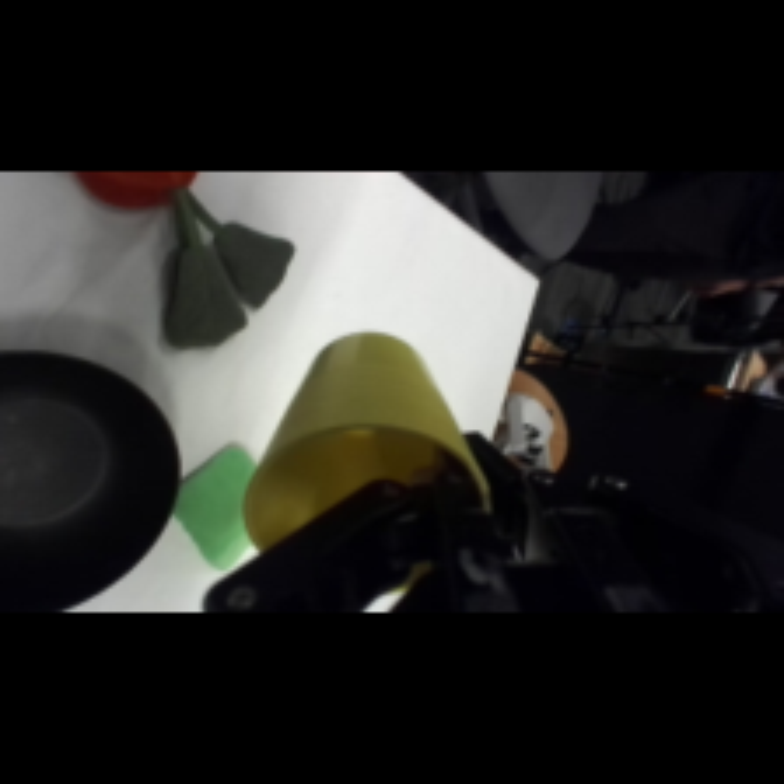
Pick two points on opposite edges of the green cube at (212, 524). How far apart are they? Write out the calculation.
True size ≈ 9.4 cm
Opposite edges: (211, 564), (216, 453)
Size in the image = √((216 − 211)² + (564 − 453)²) = 111 px
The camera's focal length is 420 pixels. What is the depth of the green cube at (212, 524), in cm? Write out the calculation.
Distance from the camera = focal length × true size / size in the image = 420 × 9.4 / 111 = 35.6 cm
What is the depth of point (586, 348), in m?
1.70
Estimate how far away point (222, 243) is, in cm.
32.8
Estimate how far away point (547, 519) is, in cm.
9.8
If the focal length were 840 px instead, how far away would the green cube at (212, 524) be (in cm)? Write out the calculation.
Distance from the camera = focal length × true size / size in the image = 840 × 9.4 / 111 = 71.1 cm
